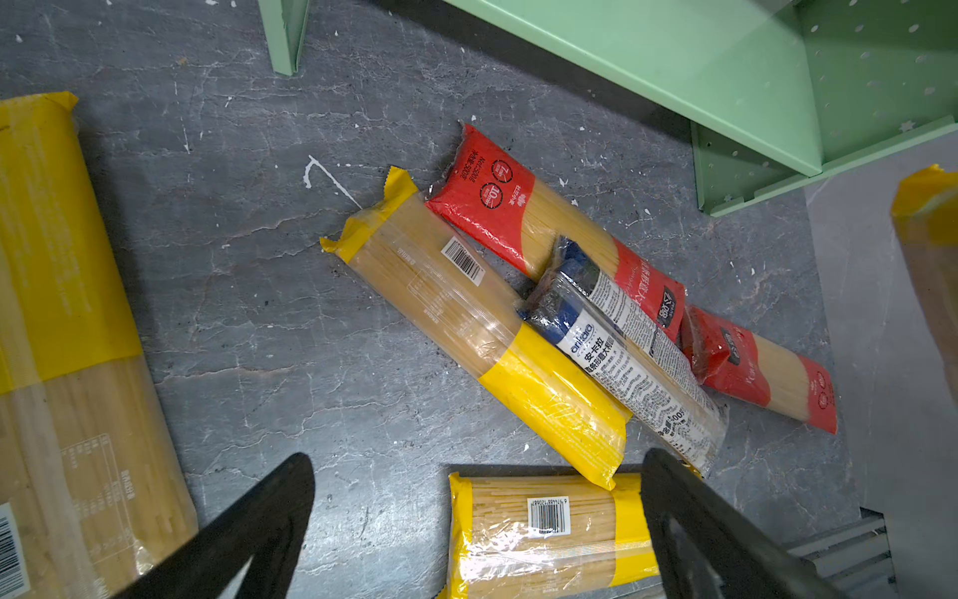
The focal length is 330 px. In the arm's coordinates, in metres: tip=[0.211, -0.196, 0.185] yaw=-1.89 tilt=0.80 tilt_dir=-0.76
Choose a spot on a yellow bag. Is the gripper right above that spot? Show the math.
Yellow bag: at (397, 244)
Going straight down, the gripper lands at: (381, 412)
Gap right in the image ~ 0.001 m
Gap up in the image ~ 0.113 m
Image right, in the arm's axes = (cos(yaw), sin(yaw)) = (cos(-1.89), sin(-1.89)) = (-0.314, -0.949)
Image up, in the arm's axes = (-sin(yaw), cos(yaw)) = (0.949, -0.314)
Move = gap right * image right + gap up * image up = 0.001 * (-0.314, -0.949) + 0.113 * (0.949, -0.314) = (0.107, -0.036) m
Goal = tip + move = (0.211, -0.196) + (0.107, -0.036) = (0.318, -0.232) m
Length of the move = sqrt(0.107**2 + (-0.036)**2) = 0.113 m
Lined up (within 0.02 m)? 0.113 >= 0.02, so no
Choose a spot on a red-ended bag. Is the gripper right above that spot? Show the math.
Red-ended bag: at (494, 198)
Going straight down, the gripper lands at: (381, 412)
Gap right in the image ~ 0.081 m
Gap up in the image ~ 0.164 m
Image right, in the arm's axes = (cos(yaw), sin(yaw)) = (cos(-1.89), sin(-1.89)) = (-0.314, -0.949)
Image up, in the arm's axes = (-sin(yaw), cos(yaw)) = (0.949, -0.314)
Move = gap right * image right + gap up * image up = 0.081 * (-0.314, -0.949) + 0.164 * (0.949, -0.314) = (0.130, -0.128) m
Goal = tip + move = (0.211, -0.196) + (0.130, -0.128) = (0.341, -0.324) m
Length of the move = sqrt(0.130**2 + (-0.128)**2) = 0.182 m
Lined up (within 0.02 m)? 0.182 >= 0.02, so no
